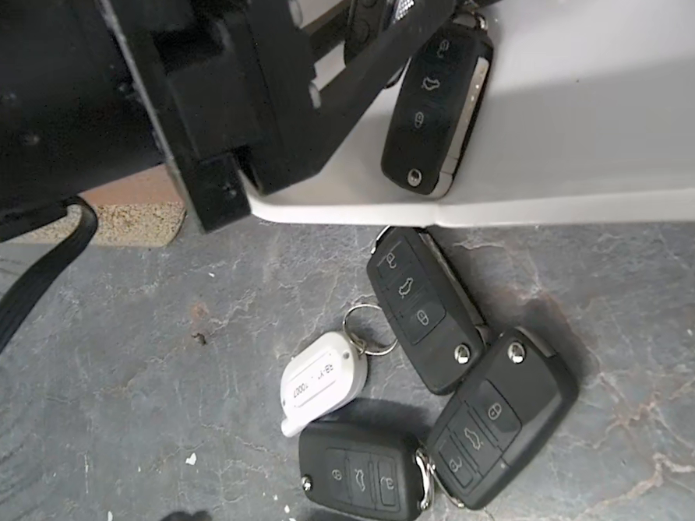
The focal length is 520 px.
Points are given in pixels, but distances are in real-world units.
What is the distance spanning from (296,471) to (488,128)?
0.186 metres

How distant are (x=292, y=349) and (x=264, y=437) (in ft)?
0.164

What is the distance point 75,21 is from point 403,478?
0.574ft

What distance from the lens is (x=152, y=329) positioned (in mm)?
388

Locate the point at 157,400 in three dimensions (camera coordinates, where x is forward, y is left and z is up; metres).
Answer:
(0.381, 0.117, -0.083)

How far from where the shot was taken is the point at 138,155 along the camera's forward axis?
0.151m

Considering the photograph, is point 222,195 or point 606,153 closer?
point 222,195

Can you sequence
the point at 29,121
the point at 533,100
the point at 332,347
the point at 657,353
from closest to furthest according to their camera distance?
the point at 29,121 < the point at 657,353 < the point at 533,100 < the point at 332,347

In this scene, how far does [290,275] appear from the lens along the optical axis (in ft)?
0.942

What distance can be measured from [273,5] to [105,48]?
40 millimetres

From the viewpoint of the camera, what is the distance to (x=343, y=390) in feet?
0.790

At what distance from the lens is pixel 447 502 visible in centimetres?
21.5

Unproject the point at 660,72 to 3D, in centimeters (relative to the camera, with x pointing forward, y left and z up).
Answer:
(14.9, -10.1, 5.7)

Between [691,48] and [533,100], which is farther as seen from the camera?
[533,100]

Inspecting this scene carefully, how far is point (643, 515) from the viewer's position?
0.519 feet

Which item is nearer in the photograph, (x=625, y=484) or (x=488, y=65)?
(x=625, y=484)

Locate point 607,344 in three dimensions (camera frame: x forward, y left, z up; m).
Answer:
(0.167, -0.089, -0.027)

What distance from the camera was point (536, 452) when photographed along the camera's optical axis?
176mm

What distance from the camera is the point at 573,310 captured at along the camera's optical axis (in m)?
0.175

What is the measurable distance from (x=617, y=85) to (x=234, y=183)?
0.125m

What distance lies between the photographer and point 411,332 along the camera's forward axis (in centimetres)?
20.8

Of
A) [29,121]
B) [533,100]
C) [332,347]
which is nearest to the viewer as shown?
[29,121]

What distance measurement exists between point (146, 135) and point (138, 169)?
1.2cm
